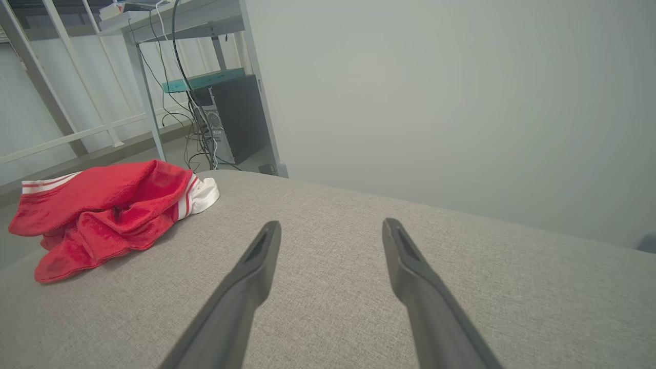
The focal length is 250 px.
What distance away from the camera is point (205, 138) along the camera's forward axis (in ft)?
3.853

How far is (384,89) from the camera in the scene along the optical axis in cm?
54.5

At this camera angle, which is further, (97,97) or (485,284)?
(97,97)

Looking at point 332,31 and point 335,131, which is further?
point 335,131

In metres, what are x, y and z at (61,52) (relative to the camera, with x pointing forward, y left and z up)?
(1.185, 1.309, 0.657)

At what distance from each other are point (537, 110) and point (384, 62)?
0.290 metres

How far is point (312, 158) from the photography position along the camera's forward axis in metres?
0.759

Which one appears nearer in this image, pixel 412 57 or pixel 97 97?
pixel 412 57

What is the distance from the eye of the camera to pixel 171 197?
33.9 cm

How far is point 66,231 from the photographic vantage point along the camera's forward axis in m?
0.305

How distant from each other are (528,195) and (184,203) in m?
0.627

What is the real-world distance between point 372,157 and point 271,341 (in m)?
0.517

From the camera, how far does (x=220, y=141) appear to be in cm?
117.4

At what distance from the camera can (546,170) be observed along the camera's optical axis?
1.521 ft

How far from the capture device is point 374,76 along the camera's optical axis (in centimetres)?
54.0

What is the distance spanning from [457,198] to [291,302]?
49.5 cm

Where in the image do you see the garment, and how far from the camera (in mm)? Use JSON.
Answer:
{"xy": [103, 210], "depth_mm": 301}

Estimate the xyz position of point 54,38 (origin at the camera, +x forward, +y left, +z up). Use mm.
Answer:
(1150, 1317, 709)
